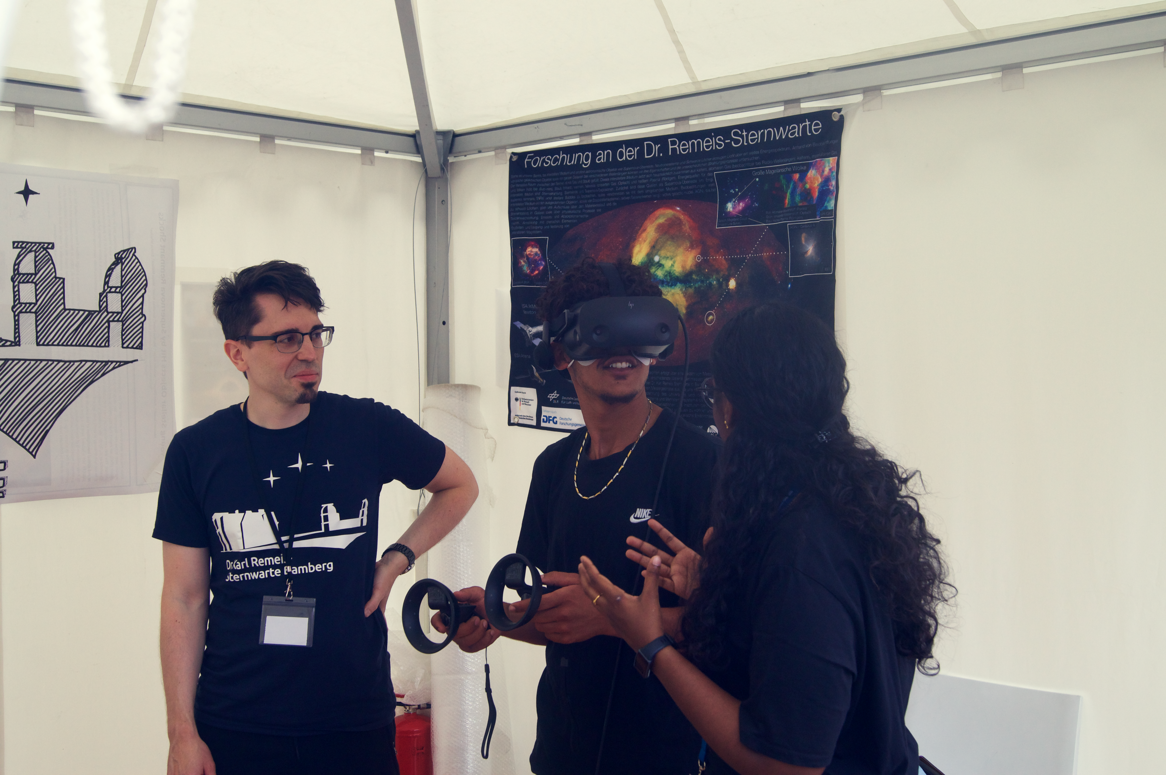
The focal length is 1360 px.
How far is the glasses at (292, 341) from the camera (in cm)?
257.0
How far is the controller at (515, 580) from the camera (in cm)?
198.0
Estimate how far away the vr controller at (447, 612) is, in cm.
197.0
